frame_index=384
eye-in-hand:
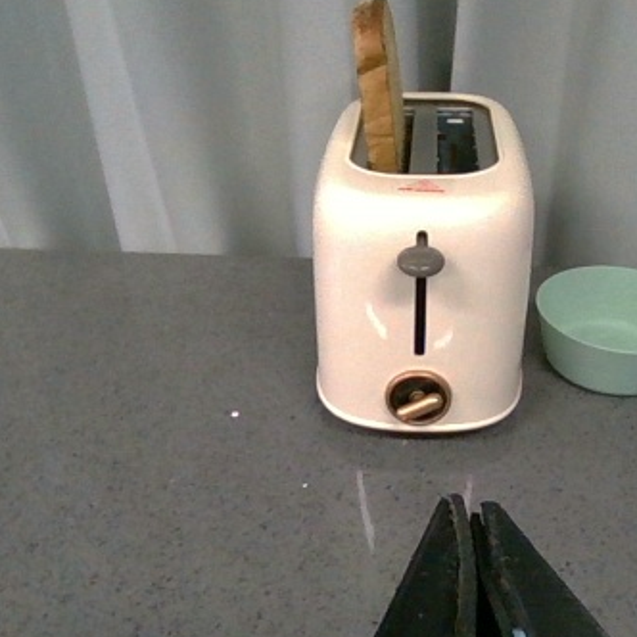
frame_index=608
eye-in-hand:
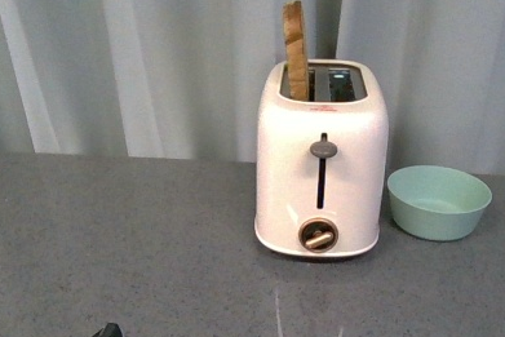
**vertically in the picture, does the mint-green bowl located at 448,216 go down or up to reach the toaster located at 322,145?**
up

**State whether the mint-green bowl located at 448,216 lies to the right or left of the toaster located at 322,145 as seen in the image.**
right

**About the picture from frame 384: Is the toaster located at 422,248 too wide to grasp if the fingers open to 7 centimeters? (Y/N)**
Y

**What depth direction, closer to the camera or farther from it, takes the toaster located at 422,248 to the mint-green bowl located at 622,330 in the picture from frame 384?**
farther

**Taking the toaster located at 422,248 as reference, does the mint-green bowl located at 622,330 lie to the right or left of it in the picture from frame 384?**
right

